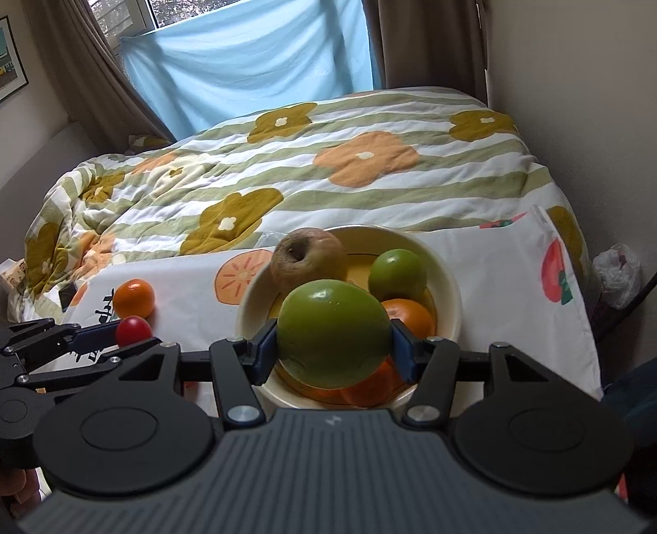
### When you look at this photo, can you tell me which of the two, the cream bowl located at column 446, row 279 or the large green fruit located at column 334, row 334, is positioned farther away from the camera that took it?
That's the cream bowl.

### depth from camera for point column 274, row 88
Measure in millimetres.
1419 mm from the camera.

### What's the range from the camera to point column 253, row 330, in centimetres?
I'd say 28.0 cm.

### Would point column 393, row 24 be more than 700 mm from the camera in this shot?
yes

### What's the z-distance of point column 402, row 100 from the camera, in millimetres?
Maybe 1029 mm.

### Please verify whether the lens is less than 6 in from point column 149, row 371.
yes

